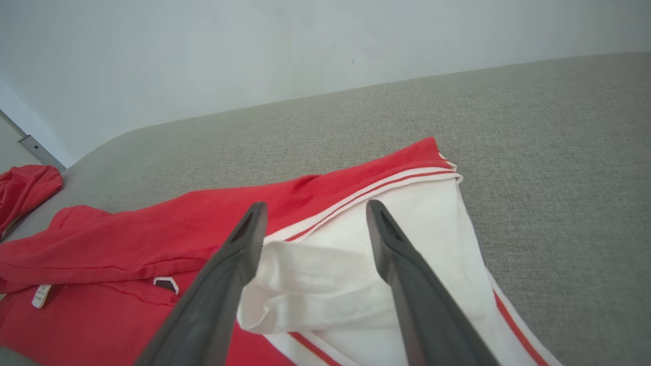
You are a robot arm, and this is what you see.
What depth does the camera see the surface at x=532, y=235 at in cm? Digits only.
14.0

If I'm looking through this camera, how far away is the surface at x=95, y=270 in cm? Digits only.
18.7

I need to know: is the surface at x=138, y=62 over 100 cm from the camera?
No

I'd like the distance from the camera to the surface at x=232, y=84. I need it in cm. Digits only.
60.5

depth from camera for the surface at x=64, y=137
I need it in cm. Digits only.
88.1

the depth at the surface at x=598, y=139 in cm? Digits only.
17.6

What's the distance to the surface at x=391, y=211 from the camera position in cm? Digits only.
14.7

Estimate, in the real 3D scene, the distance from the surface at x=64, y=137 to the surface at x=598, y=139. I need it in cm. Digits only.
137.2

